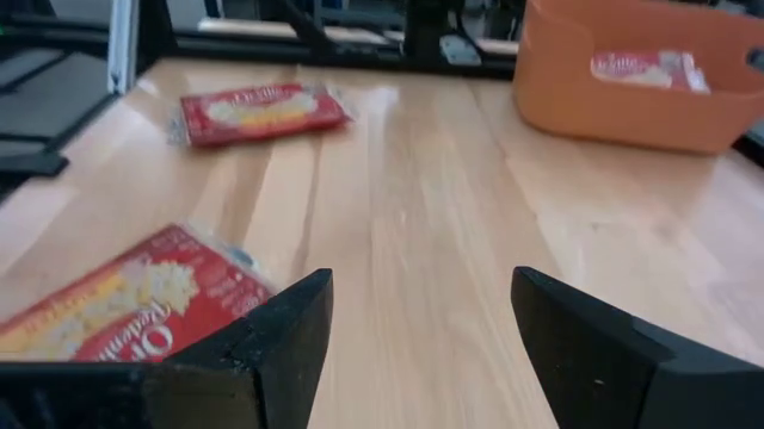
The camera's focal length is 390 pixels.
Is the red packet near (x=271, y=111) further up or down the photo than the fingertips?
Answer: up
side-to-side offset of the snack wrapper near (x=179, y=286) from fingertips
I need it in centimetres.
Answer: left 13.2 centimetres
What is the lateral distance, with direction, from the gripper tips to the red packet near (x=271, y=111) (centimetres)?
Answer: left 12.5 centimetres
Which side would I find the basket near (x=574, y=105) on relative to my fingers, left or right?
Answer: right
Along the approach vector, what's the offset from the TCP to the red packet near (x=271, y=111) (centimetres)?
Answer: about 30.5 centimetres
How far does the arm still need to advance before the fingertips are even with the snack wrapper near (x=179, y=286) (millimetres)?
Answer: about 102 millimetres
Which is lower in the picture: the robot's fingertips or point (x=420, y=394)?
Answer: point (x=420, y=394)
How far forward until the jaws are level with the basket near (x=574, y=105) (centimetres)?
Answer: about 32.2 centimetres
